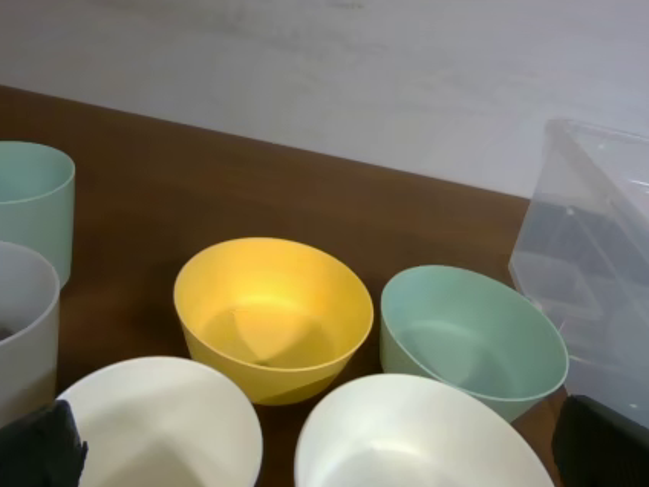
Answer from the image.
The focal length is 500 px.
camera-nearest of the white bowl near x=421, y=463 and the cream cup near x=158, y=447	The cream cup
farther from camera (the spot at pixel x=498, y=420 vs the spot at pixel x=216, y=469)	The spot at pixel x=498, y=420
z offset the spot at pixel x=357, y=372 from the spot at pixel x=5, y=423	11 centimetres
